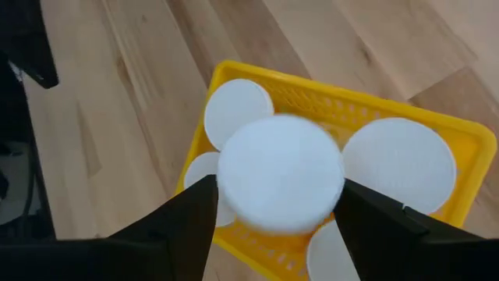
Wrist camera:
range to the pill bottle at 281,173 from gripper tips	22 millimetres
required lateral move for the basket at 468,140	right
